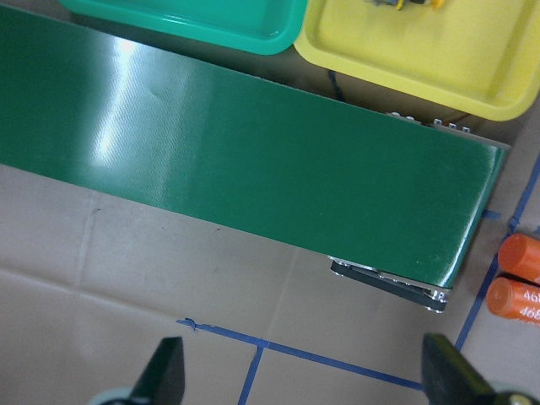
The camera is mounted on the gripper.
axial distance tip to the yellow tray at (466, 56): 27.6 centimetres
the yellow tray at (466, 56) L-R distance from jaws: 19.6 centimetres to the right
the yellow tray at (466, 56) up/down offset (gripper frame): 19.0 centimetres up
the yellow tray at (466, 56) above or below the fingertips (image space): above
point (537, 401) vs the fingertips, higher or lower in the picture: lower
